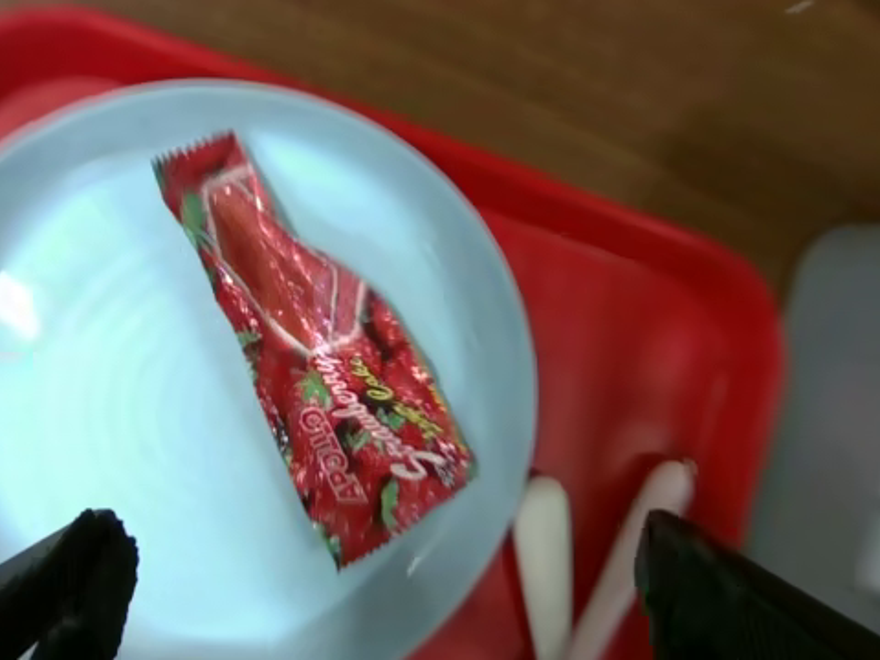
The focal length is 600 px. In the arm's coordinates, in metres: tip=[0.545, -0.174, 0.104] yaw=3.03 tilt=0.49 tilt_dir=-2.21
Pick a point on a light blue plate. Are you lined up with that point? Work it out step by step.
Light blue plate: at (129, 404)
Going straight down, the gripper lands at: (306, 429)
Gap right in the picture ≈ -0.053 m
Gap up in the picture ≈ 0.007 m
Picture right, in the arm's axes = (cos(yaw), sin(yaw)) = (cos(3.03), sin(3.03)) = (-0.994, 0.111)
Picture up, in the arm's axes = (-sin(yaw), cos(yaw)) = (-0.111, -0.994)
Move = gap right × picture right + gap up × picture up = -0.053 × (-0.994, 0.111) + 0.007 × (-0.111, -0.994) = (0.052, -0.013) m
Target = tip + move = (0.545, -0.174) + (0.052, -0.013) = (0.597, -0.187) m
Length of the move = √(0.052² + (-0.013)²) = 0.054 m
Lined up (within 0.02 m)? 0.054 ≥ 0.02, so no
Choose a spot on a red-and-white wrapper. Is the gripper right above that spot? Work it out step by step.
Red-and-white wrapper: at (321, 367)
Going straight down, the gripper lands at: (306, 429)
Gap right in the picture ≈ 0.005 m
Gap up in the picture ≈ 0.020 m
Picture right, in the arm's axes = (cos(yaw), sin(yaw)) = (cos(3.03), sin(3.03)) = (-0.994, 0.111)
Picture up, in the arm's axes = (-sin(yaw), cos(yaw)) = (-0.111, -0.994)
Move = gap right × picture right + gap up × picture up = 0.005 × (-0.994, 0.111) + 0.020 × (-0.111, -0.994) = (-0.007, -0.019) m
Target = tip + move = (0.545, -0.174) + (-0.007, -0.019) = (0.538, -0.193) m
Length of the move = √((-0.007)² + (-0.019)²) = 0.02025 m
Lined up (within 0.02 m)? 0.02025 ≥ 0.02, so no
